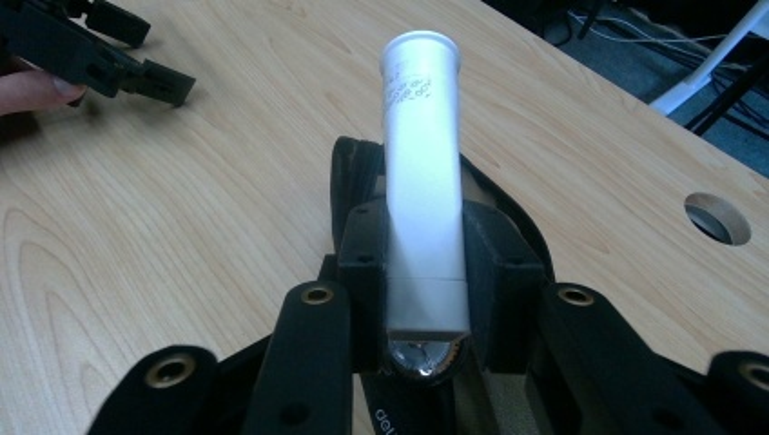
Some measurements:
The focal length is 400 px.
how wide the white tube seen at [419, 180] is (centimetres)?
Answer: 1.9 cm.
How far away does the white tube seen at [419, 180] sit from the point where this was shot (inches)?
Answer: 4.0 in.
